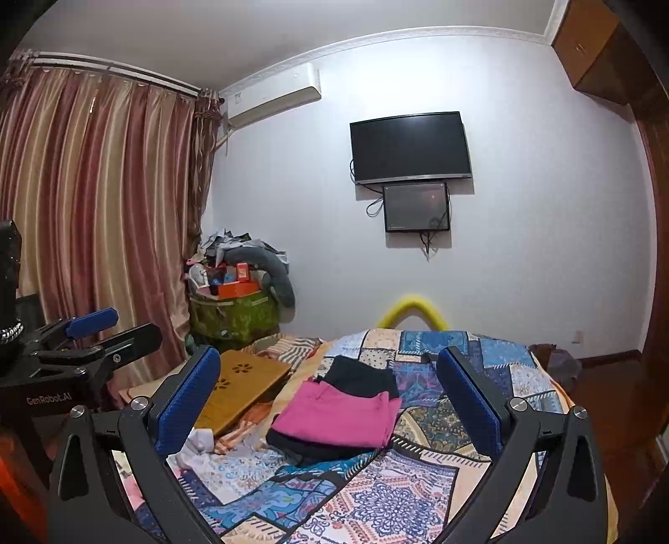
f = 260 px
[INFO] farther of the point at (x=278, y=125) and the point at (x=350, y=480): point at (x=278, y=125)
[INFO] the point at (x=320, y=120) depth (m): 1.65
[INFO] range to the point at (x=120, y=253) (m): 1.27
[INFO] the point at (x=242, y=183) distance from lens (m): 2.01
